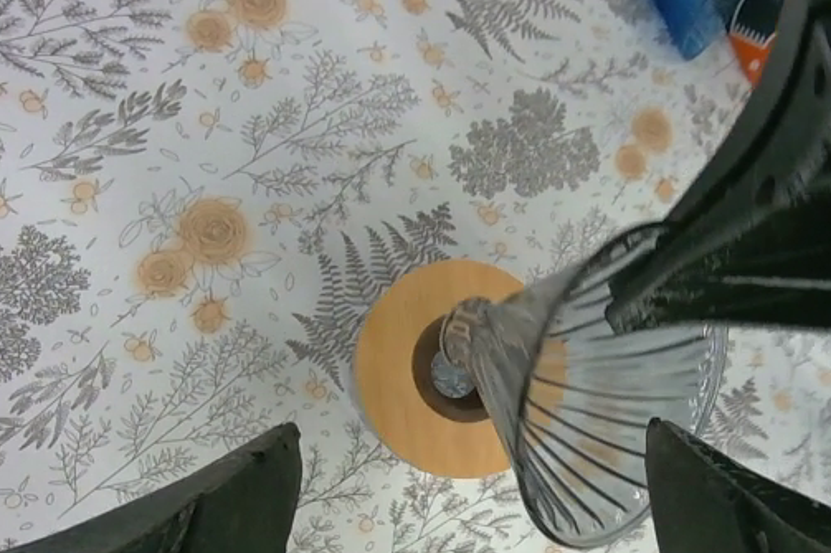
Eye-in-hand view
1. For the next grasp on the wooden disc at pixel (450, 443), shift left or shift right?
The answer is left.
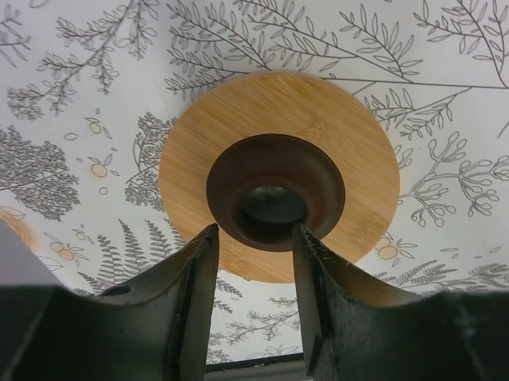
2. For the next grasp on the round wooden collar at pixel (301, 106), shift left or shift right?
The answer is right.
